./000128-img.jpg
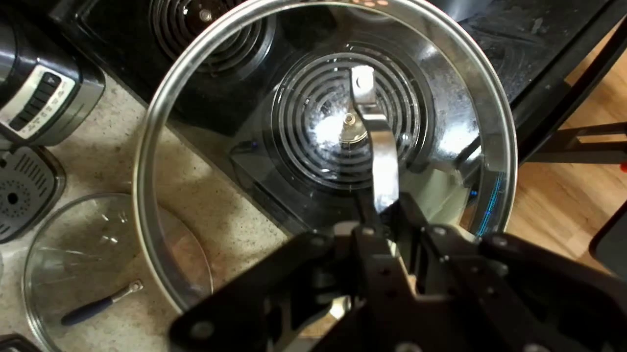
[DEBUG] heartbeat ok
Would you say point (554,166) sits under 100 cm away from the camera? No
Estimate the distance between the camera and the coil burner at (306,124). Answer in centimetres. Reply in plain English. It's 49.5 cm away.
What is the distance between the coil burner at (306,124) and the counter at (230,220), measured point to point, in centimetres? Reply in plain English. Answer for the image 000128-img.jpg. My estimate is 19.7 cm.
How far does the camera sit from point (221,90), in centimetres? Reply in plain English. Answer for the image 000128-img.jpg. Roughly 50.1 cm.
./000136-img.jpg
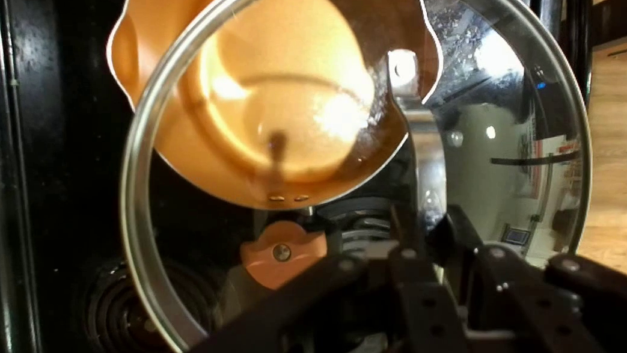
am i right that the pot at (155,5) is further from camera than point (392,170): No
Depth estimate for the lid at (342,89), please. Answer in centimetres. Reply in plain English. Its depth is about 44.7 cm.
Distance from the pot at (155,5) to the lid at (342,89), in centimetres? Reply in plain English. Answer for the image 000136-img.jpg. Estimated: 18.1 cm.
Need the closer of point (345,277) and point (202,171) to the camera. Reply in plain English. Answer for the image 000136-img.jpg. Point (345,277) is closer to the camera.
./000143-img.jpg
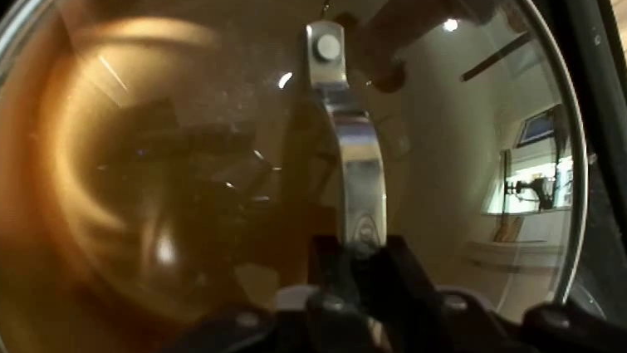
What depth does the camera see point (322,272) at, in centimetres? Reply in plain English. Somewhere near 14.9 cm.
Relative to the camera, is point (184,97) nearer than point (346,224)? No
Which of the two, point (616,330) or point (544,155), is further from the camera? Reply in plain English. Probably point (544,155).
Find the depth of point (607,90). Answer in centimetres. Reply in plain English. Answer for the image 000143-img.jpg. Around 42.1 cm.
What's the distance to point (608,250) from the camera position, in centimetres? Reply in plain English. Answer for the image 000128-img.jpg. It's about 49.3 cm away.
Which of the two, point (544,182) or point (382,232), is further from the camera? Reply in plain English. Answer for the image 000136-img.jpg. Point (382,232) is farther.
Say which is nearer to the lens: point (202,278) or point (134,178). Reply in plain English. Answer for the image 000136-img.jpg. The closer one is point (134,178).
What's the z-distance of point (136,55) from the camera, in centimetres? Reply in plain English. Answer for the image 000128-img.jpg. Point (136,55) sits about 50.2 cm away.
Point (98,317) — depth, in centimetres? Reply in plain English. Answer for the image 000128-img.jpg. The camera is 56.6 cm from point (98,317).
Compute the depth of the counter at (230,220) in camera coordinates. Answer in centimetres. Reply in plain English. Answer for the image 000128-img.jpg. Somewhere near 56.1 cm.
